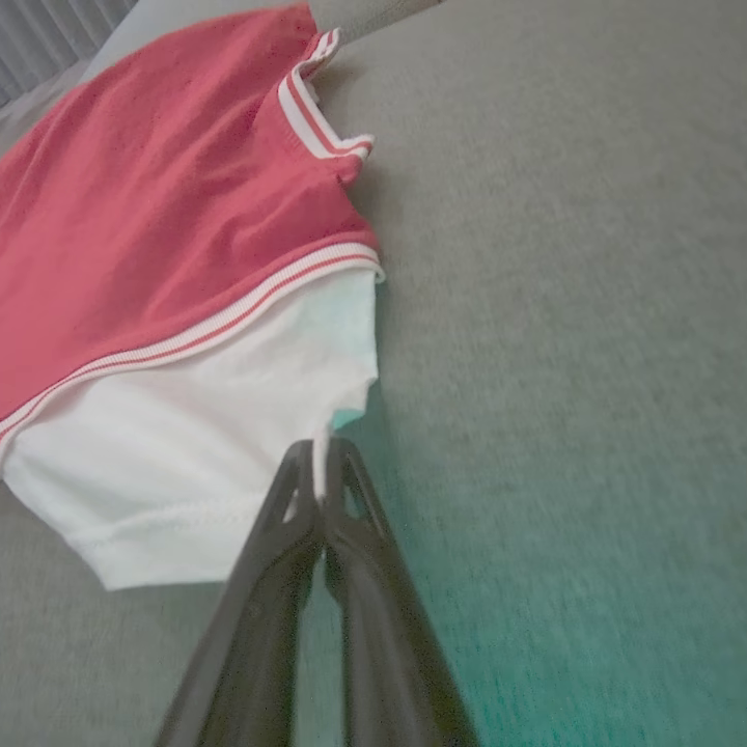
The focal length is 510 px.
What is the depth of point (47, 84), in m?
3.195
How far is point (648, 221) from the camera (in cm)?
14.9
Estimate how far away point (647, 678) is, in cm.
10.0
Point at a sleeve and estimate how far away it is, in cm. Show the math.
Position in the image: (189, 435)
Opposite edges: (51, 526), (374, 382)
Size in pixels = sqrt((374 - 51)^2 + (526 - 382)^2) = 354 px
True size: about 10.6 cm
Distance = focal length * true size / size in pixels = 510 * 10.6 / 354 = 15.3 cm
